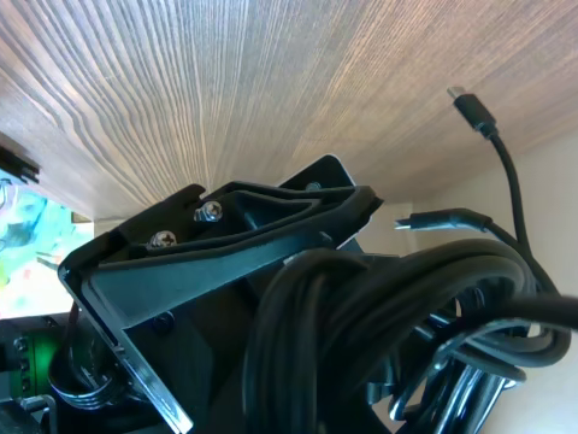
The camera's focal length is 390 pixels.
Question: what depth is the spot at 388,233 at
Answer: 1.005 m

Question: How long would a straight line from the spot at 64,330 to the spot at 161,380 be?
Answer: 0.129 m

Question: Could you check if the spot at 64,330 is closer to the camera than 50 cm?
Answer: Yes

